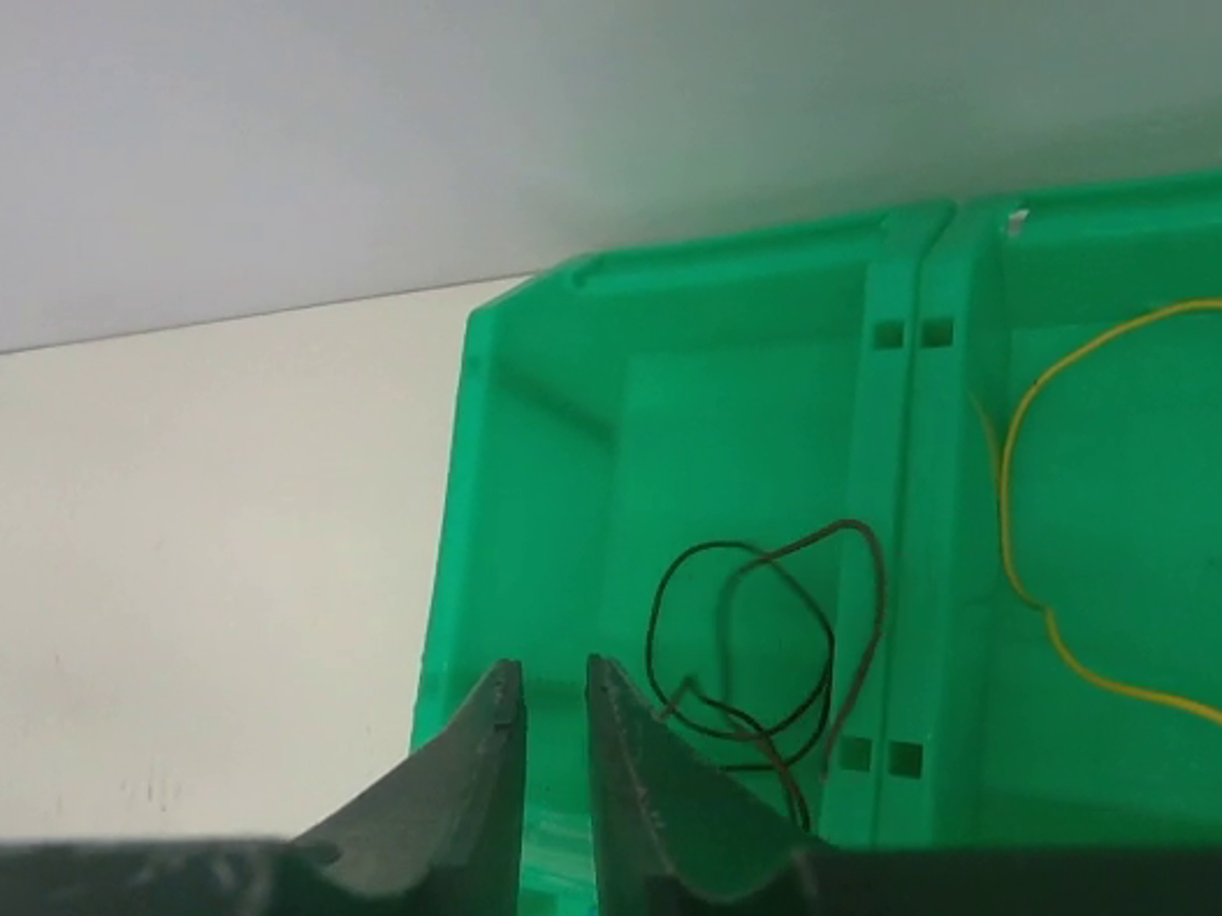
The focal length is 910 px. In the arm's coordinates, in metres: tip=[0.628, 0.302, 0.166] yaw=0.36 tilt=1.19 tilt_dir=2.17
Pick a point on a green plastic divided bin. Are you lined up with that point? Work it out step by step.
Green plastic divided bin: at (1148, 451)
Going straight down, the gripper lands at: (796, 725)
Error right in the image ≈ 0.097 m
Error up in the image ≈ 0.066 m
Image right, in the arm's axes = (cos(yaw), sin(yaw)) = (cos(0.36), sin(0.36)) = (0.936, 0.352)
Image up, in the arm's axes = (-sin(yaw), cos(yaw)) = (-0.352, 0.936)
Move = error right × image right + error up × image up = 0.097 × (0.936, 0.352) + 0.066 × (-0.352, 0.936) = (0.068, 0.096) m
Target = tip + move = (0.628, 0.302) + (0.068, 0.096) = (0.696, 0.398) m
Length of the move = √(0.068² + 0.096²) = 0.118 m
Lined up (within 0.02 m)? 0.118 ≥ 0.02, so no
